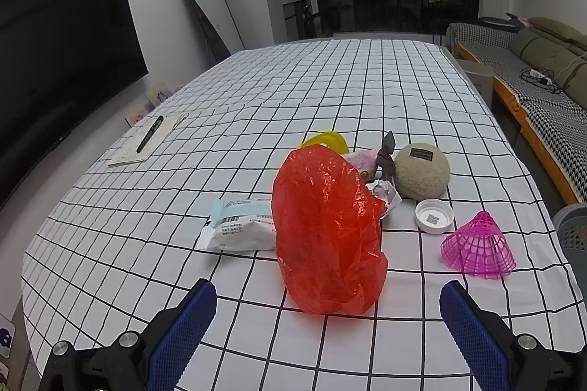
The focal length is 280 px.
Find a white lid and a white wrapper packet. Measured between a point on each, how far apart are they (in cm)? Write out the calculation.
White lid: at (433, 216), depth ≈ 27.7 cm
White wrapper packet: at (236, 224), depth ≈ 24.4 cm
Offset across the image ≈ 19.3 cm
Depth offset = 27.7 − 24.4 = 3.3 cm
Straight-line distance = √(offset across the image² + depth offset²) = √(19.3² + 3.3²) = 19.6 cm
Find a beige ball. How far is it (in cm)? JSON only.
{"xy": [423, 167], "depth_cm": 27.8}
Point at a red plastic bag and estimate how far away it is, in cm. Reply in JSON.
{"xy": [332, 261], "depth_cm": 16.7}
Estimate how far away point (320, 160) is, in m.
0.184
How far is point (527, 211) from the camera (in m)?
0.264
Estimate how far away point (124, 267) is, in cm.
26.2
